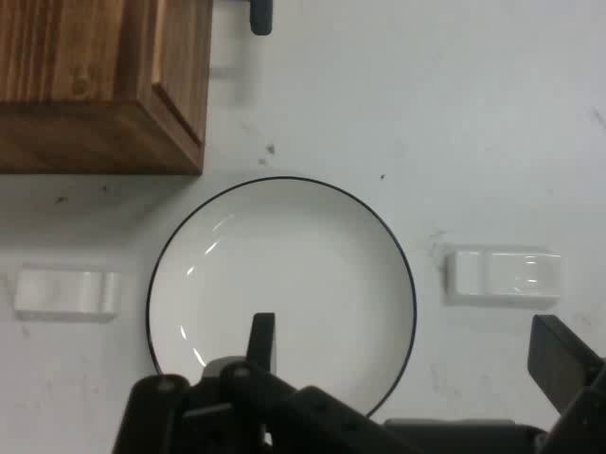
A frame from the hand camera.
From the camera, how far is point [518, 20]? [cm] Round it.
Roughly 46 centimeters.

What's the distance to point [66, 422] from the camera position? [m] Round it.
It's about 0.42 meters away.

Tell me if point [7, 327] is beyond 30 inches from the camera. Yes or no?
No.

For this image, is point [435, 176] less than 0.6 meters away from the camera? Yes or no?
Yes.

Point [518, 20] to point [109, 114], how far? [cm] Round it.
Close to 33 centimeters.

